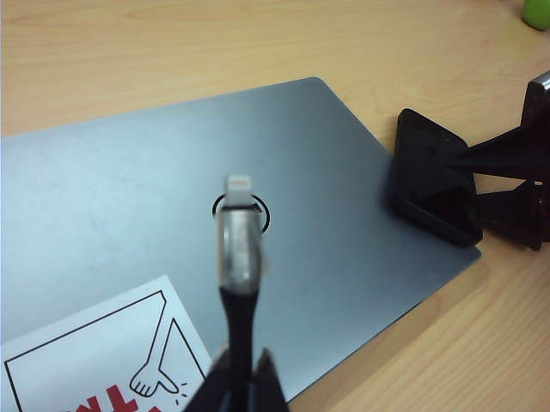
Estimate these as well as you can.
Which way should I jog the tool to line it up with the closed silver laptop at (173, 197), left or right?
Left.
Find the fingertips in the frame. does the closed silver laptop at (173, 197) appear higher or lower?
In the frame, the closed silver laptop at (173, 197) appears higher than the fingertips.
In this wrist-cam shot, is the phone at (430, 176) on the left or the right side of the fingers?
Right for the phone at (430, 176).
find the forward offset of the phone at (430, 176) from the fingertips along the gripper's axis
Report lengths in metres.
0.241 m more.
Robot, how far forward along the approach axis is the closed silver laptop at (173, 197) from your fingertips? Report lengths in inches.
Around 6.5 in forward.
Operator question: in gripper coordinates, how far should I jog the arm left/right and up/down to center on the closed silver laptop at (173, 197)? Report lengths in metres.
It's 0.065 m left and 0.042 m down in the gripper's frame.
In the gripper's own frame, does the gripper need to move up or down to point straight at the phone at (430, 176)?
For pointing at the phone at (430, 176), the required vertical shift in the gripper frame is down.
